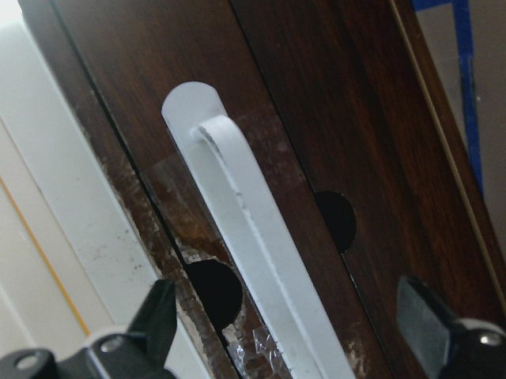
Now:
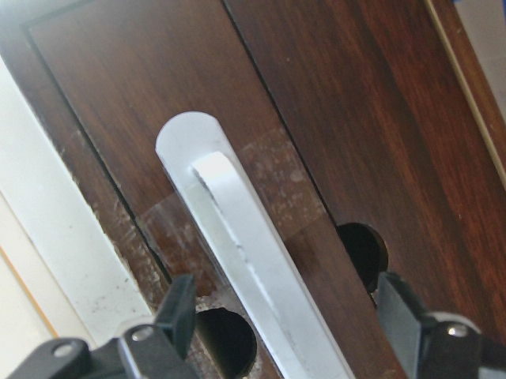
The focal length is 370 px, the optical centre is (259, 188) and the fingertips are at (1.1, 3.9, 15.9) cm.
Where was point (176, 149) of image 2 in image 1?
[180, 113]
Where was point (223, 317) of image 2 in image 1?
[214, 266]
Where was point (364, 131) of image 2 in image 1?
[339, 113]
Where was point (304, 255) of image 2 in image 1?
[286, 215]
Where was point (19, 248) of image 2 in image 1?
[28, 195]
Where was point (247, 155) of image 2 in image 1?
[240, 125]
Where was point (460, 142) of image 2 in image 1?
[417, 128]
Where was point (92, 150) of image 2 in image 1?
[104, 109]
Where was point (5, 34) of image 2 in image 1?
out of view
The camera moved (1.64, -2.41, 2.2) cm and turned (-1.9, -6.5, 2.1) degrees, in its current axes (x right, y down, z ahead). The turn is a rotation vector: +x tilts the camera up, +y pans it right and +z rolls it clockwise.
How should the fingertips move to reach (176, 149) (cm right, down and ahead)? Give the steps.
Same point in image 1: (180, 113)
Lens distortion: small
Without the rotation = (180, 113) rotated by (1.9, 6.5, -2.1) degrees = (220, 104)
Shift in y = 104 - 149 = -45 px
Pixels from centre = 104 - 188 = -84 px
Depth = (focal length * move down - pixels from centre * move ahead) / shift = (370 * (-2.41) - (-84) * 2.2) / (-45) = (-891.7 - (-184.8)) / (-45) = -706.9 / (-45) = 15.7 cm
Right of the camera = (x - centre x) * depth / focal length = (176 - 259) * 15.7 / 370 = -3.5 cm
Down from the camera = (y - centre y) * depth / focal length = (149 - 188) * 15.7 / 370 = -1.7 cm
From the fingertips = (right, down, depth) - fingertips = (-3.5, -1.7, 15.7) - (1.1, 3.9, 15.9) = (-4.6, -5.6, -0.2) cm
Is that point where the fingertips would close? no
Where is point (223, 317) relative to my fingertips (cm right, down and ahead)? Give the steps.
Same point in image 1: (214, 266)
Lens distortion: small
Without the rotation = (214, 266) rotated by (1.9, 6.5, -2.1) degrees = (259, 254)
Shift in y = 254 - 317 = -63 px
Pixels from centre = 254 - 188 = 66 px
Depth = (focal length * move down - pixels from centre * move ahead) / shift = (370 * (-2.41) - 66 * 2.2) / (-63) = (-891.7 - 145.2) / (-63) = -1036.9 / (-63) = 16.5 cm
Right of the camera = (x - centre x) * depth / focal length = (223 - 259) * 16.5 / 370 = -1.6 cm
Down from the camera = (y - centre y) * depth / focal length = (317 - 188) * 16.5 / 370 = 5.8 cm
From the fingertips = (right, down, depth) - fingertips = (-1.6, 5.8, 16.5) - (1.1, 3.9, 15.9) = (-2.7, 1.9, 0.6) cm
Is that point where the fingertips would close? no
